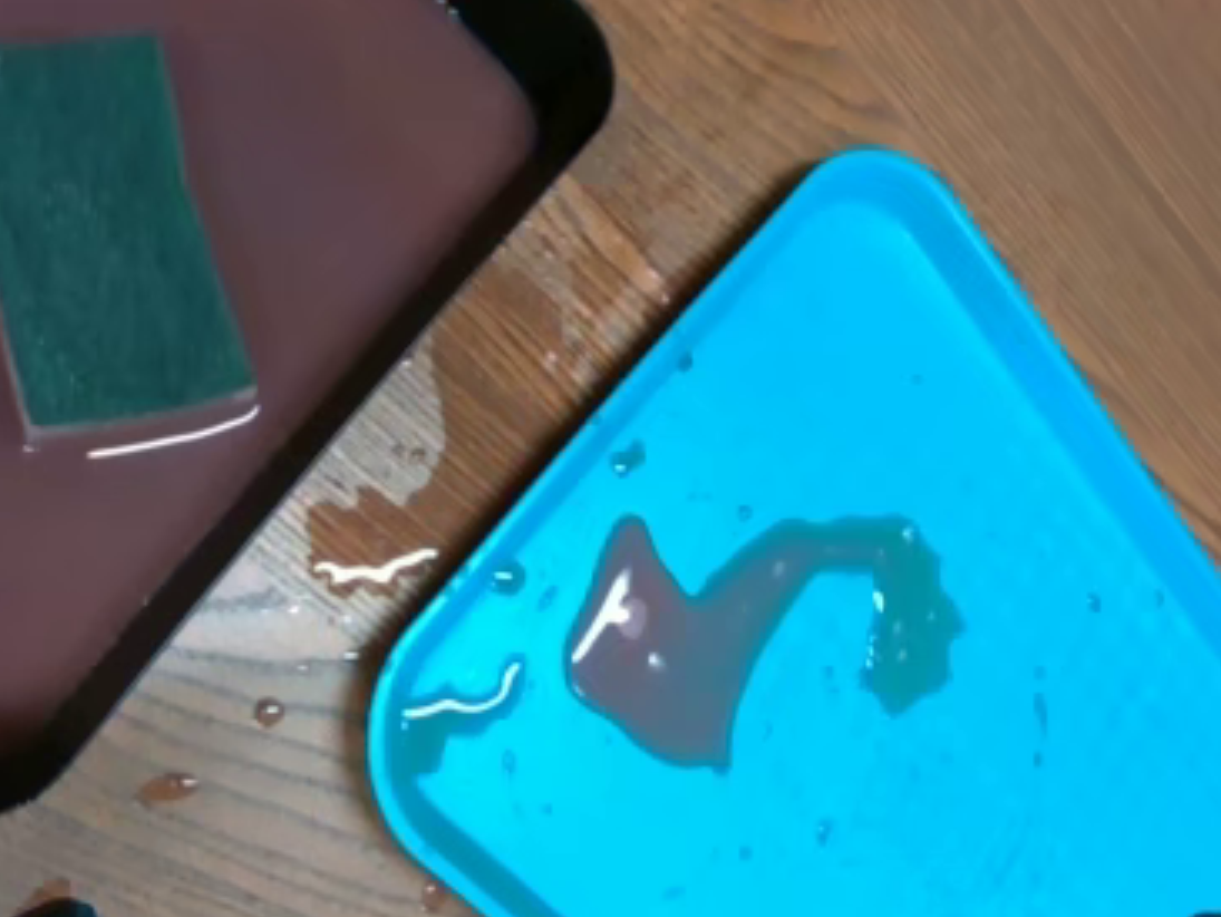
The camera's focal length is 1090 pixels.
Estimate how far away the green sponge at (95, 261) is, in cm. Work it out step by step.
Physical size ≈ 9.0 cm
Edges: (35, 44), (139, 421)
Size in pixels = sqrt((139 - 35)^2 + (421 - 44)^2) = 391 px
Distance = focal length * physical size / size in pixels = 1090 * 9.0 / 391 = 25.1 cm
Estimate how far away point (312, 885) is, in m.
0.31
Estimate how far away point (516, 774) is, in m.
0.34
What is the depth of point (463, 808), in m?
0.33
